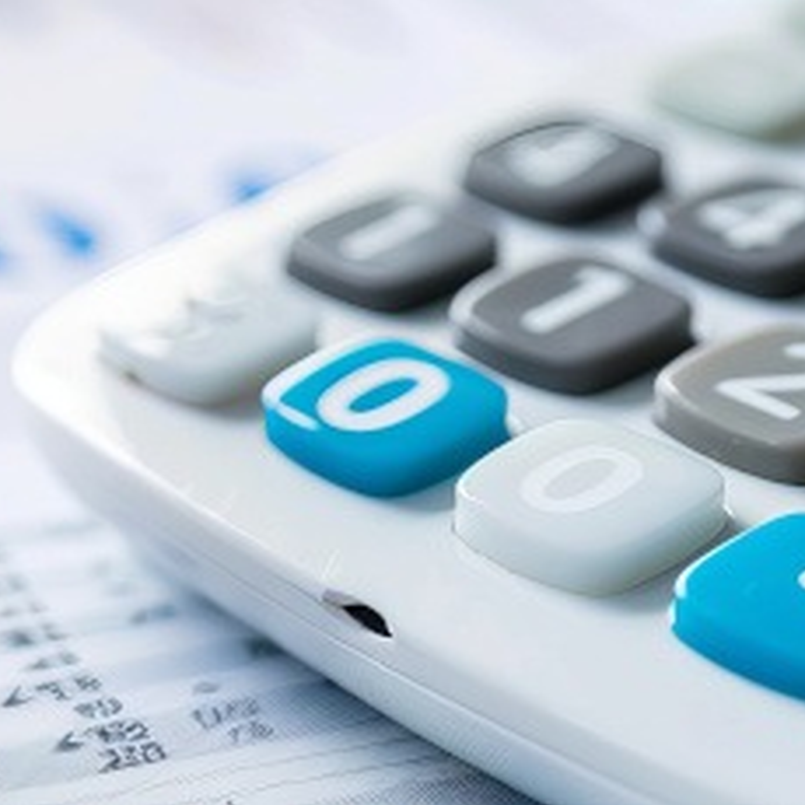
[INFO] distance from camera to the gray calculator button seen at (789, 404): 25.8 centimeters
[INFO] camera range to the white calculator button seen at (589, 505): 24.8 centimeters
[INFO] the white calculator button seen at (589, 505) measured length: 1.6 centimeters
